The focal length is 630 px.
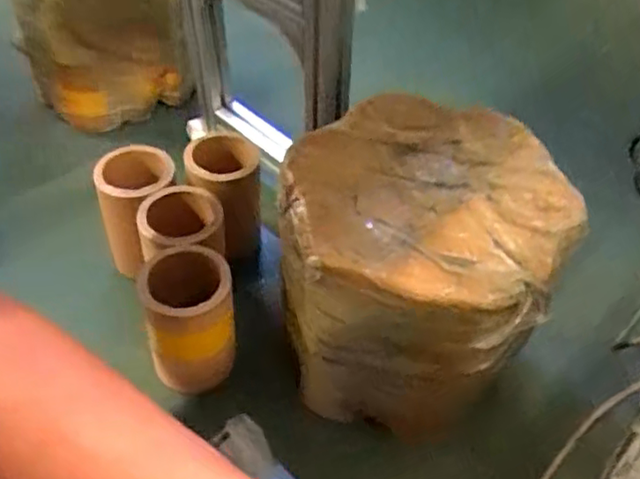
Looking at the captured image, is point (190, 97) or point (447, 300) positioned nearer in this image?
point (447, 300)

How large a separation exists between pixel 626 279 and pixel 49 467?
96.3cm

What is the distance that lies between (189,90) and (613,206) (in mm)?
742

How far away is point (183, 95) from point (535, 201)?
0.709 metres

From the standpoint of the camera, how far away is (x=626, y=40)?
3.098 feet

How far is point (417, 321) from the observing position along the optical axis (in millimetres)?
561

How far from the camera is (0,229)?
3.809ft

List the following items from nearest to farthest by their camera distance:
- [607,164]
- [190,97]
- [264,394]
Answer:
[264,394]
[607,164]
[190,97]

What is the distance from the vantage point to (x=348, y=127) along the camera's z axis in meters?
0.672

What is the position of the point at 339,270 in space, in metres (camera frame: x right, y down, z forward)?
(0.017, 0.026, 0.532)

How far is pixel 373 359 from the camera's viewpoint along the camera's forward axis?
61.8 cm

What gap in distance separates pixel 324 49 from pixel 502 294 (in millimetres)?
375

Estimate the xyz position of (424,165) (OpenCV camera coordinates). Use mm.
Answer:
(103, -72, 621)

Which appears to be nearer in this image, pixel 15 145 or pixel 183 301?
pixel 183 301

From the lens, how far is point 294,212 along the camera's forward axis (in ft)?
1.898

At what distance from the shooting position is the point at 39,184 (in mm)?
1126

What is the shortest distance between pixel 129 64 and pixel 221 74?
0.554 ft

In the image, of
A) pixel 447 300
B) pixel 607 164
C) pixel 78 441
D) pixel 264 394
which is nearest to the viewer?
pixel 78 441

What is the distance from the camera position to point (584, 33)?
3.263ft

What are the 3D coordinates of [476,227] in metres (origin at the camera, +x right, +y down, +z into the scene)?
(0.141, -0.011, 0.567)

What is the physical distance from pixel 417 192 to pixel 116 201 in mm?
368

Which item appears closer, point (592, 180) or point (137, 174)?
point (137, 174)

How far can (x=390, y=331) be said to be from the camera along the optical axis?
22.87 inches
